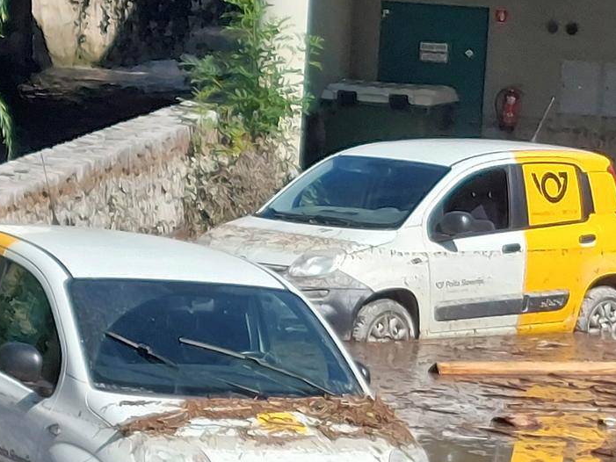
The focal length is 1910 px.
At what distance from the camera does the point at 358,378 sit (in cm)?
989

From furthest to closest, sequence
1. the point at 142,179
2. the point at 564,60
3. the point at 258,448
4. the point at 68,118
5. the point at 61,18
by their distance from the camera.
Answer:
the point at 61,18, the point at 68,118, the point at 564,60, the point at 142,179, the point at 258,448

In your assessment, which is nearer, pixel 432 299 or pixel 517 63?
pixel 432 299

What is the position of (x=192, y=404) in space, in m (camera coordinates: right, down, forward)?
(-0.55, 0.82, 9.03)

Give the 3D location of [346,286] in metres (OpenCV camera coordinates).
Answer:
(0.31, 0.45, 15.55)

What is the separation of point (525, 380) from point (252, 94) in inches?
325

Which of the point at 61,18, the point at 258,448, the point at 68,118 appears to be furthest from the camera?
the point at 61,18

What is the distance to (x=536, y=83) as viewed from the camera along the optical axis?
28.5 metres

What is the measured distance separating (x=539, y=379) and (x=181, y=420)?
672 cm

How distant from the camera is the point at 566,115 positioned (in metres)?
28.4

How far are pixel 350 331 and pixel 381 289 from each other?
17.1 inches

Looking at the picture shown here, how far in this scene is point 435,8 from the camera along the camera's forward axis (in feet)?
93.4

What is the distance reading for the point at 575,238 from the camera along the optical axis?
1700 cm

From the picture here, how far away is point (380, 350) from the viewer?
15782mm

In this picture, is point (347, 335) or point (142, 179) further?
point (142, 179)

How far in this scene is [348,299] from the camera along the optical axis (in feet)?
51.0

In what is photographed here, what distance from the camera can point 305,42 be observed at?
2383cm

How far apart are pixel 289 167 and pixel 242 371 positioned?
13475 mm

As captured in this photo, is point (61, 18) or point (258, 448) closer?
point (258, 448)

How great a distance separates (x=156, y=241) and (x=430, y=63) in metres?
18.2

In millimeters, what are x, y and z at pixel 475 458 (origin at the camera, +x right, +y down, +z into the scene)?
(1111, 1510, 12581)

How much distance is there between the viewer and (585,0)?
28227mm

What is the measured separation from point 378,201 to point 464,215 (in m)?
0.89
